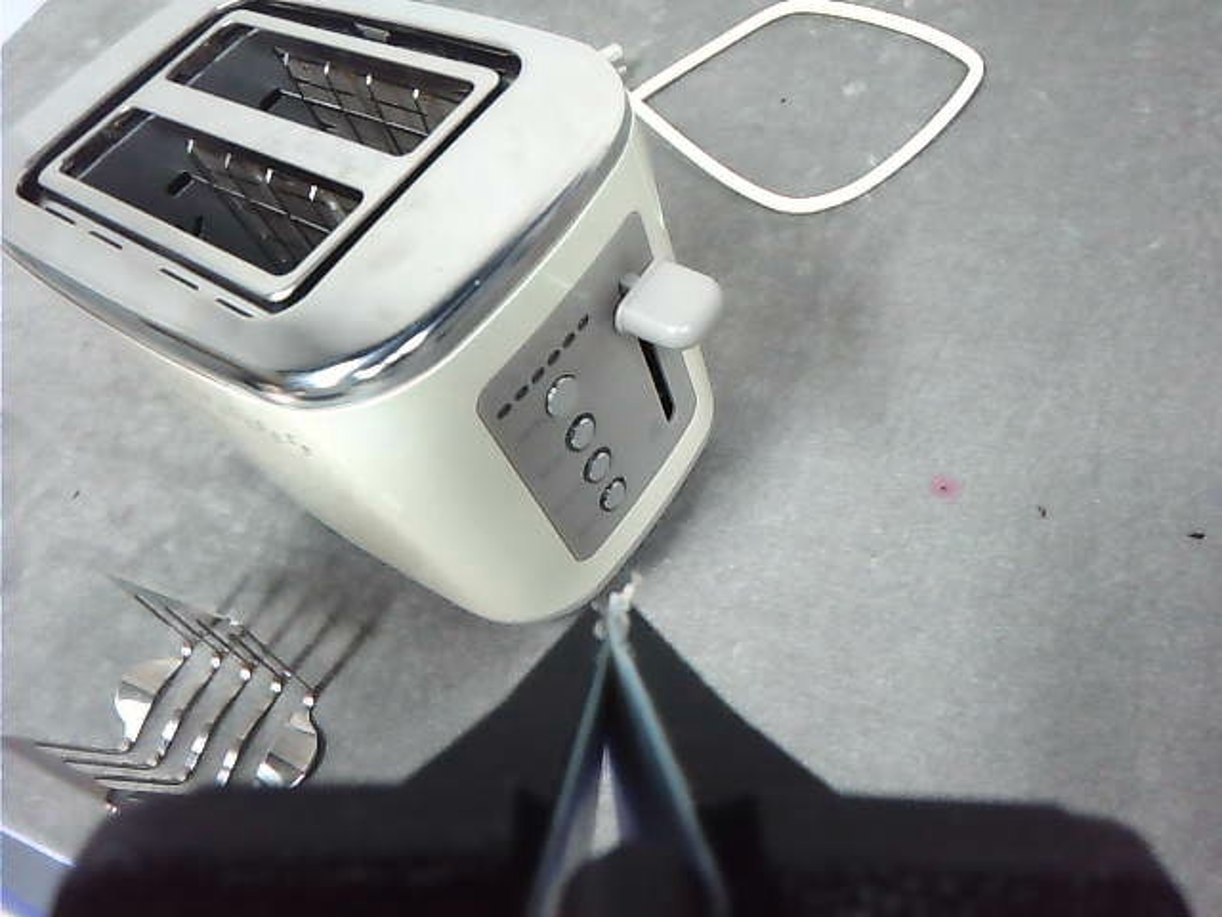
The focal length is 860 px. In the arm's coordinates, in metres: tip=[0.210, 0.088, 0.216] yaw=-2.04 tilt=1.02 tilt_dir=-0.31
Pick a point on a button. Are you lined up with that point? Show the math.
Button: pixel (562, 398)
Where the gripper would land, going straight down: (765, 875)
Gap right in the image ~ -0.040 m
Gap up in the image ~ 0.117 m
Image right, in the arm's axes = (cos(yaw), sin(yaw)) = (cos(-2.04), sin(-2.04)) = (-0.452, -0.892)
Image up, in the arm's axes = (-sin(yaw), cos(yaw)) = (0.892, -0.452)
Move = gap right * image right + gap up * image up = -0.040 * (-0.452, -0.892) + 0.117 * (0.892, -0.452) = (0.122, -0.017) m
Goal = tip + move = (0.210, 0.088) + (0.122, -0.017) = (0.332, 0.071) m
Distance to move = sqrt(0.122**2 + (-0.017)**2) = 0.123 m
Lined up (within 0.02 m)? 0.123 >= 0.02, so no
